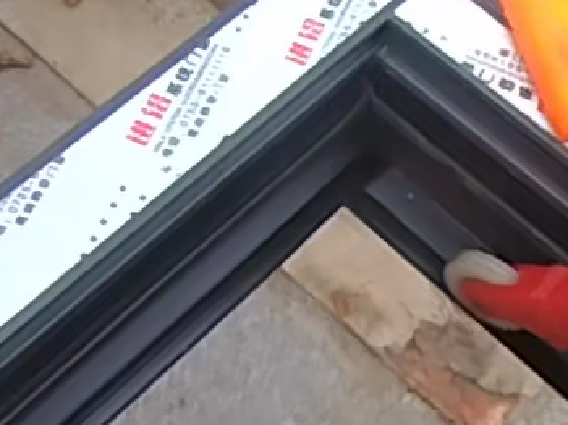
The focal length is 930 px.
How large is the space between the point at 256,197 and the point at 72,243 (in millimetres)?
87

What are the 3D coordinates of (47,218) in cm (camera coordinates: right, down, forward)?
(-7.0, 0.2, 27.1)

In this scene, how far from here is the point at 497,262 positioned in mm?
332

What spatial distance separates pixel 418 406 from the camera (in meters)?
1.49

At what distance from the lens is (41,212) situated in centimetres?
27.2

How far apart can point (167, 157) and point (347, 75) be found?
3.15 inches

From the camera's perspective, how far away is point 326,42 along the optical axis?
12.43 inches

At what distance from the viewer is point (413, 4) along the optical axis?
329mm

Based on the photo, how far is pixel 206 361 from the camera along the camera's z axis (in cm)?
141.6

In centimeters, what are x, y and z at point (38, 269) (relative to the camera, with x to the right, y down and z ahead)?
(-7.1, 1.6, 26.2)

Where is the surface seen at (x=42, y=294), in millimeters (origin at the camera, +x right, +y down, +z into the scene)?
(-69, 24, 259)

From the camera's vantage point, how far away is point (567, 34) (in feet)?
1.02

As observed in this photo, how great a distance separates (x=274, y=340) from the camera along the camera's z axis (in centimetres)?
148.0

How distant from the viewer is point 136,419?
53.84 inches
